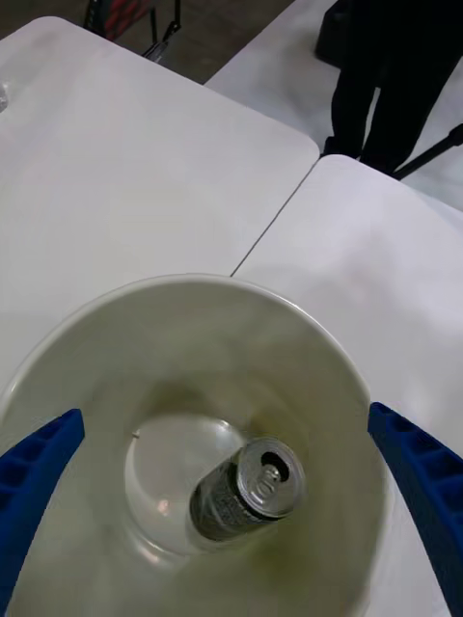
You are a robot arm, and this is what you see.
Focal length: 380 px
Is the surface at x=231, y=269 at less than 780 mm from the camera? Yes.
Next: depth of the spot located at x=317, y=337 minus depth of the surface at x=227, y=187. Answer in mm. Roughly -335 mm.
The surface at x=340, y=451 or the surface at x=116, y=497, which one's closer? The surface at x=340, y=451.
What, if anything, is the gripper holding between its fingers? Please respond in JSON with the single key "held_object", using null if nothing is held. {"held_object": null}
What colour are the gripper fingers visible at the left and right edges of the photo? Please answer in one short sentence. The gripper fingers are blue.
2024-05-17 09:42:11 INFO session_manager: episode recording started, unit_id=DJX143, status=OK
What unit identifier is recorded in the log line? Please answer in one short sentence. The recorded unit identifier is DJX143.
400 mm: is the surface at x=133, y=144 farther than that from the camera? Yes.
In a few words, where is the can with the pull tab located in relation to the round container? Inside the round container
